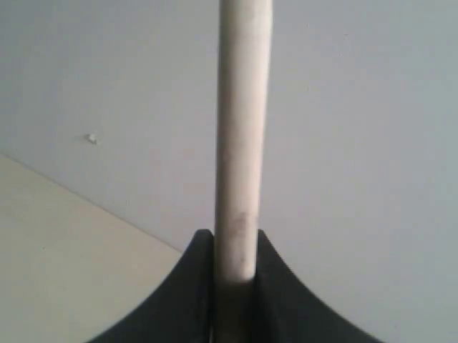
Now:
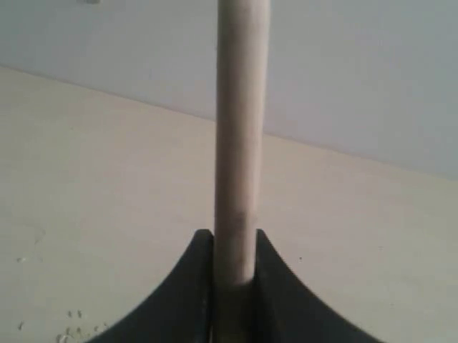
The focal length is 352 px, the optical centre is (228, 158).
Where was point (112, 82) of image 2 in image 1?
[105, 203]
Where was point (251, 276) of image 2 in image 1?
moved
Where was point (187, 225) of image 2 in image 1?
out of view
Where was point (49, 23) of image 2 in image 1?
[66, 153]
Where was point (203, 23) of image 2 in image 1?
[174, 184]
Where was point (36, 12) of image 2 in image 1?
[59, 144]
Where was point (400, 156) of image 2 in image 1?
hidden
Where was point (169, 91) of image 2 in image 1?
[145, 221]
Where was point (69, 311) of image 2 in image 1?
out of view
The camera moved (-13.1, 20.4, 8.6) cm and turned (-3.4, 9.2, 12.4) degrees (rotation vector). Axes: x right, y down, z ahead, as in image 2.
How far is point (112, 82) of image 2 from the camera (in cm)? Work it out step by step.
In image 1: (105, 203)
Lens distortion: small
With the camera's turn undone = (105, 203) rotated by (3.4, -9.2, -12.4) degrees = (50, 218)
Disparity in y = 218 − 82 = 136 px
Pixels from centre = 218 − 158 = 60 px
Depth = (focal length × move down − pixels from centre × move ahead) / disparity = (352 × 20.4 − 60 × 8.6) / 136 = (7180.8 − 516) / 136 = 6664.8 / 136 = 49.0 cm
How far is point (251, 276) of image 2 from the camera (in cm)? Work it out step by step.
In image 1: it moved, so can't triangulate
Depth ≈ 9.0 cm
